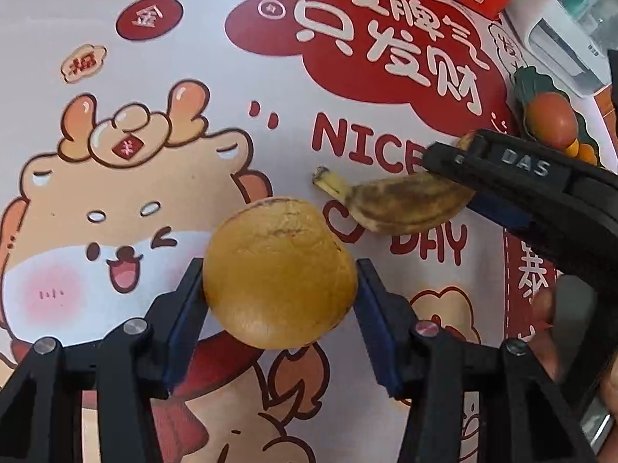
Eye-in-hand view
What distance separates the round yellow-orange fruit seen at (x=279, y=280) from the brown-spotted banana seen at (x=415, y=202)? Tell me briefly. -> Roughly 0.114 m in a straight line.
What's the actual width across the round yellow-orange fruit seen at (x=279, y=280)? Tell me briefly. -> About 0.045 m across.
what is distance of the brown-spotted banana seen at (x=415, y=202) to the camera
Tell me briefly. -> 0.168 m.
